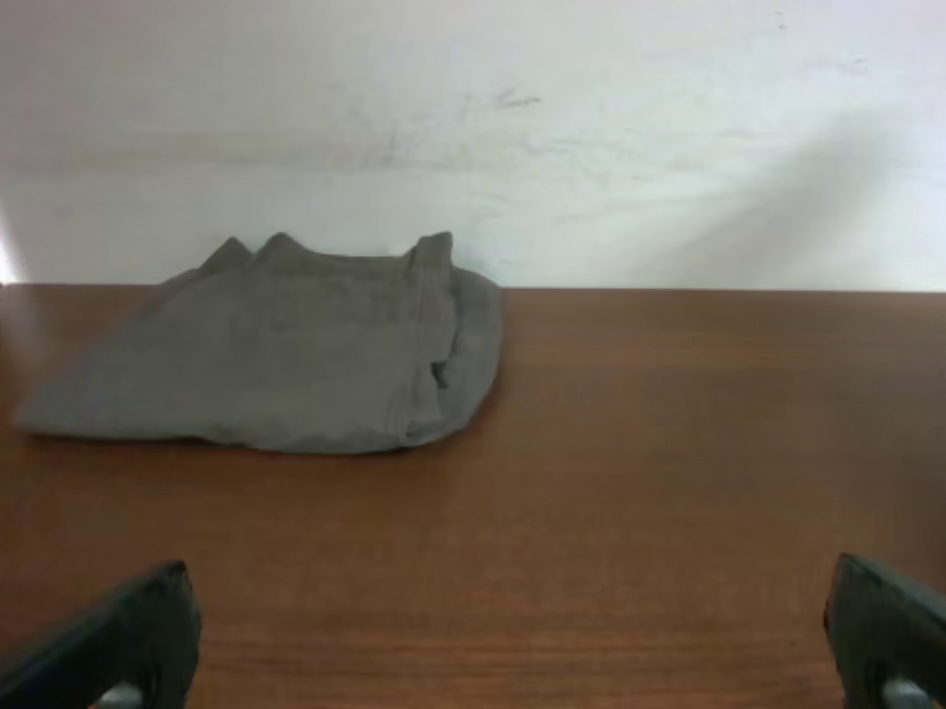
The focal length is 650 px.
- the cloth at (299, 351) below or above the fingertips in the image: above
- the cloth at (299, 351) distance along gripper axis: 35cm
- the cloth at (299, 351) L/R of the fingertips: left
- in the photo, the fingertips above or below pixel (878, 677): above
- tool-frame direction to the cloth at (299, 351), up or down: down
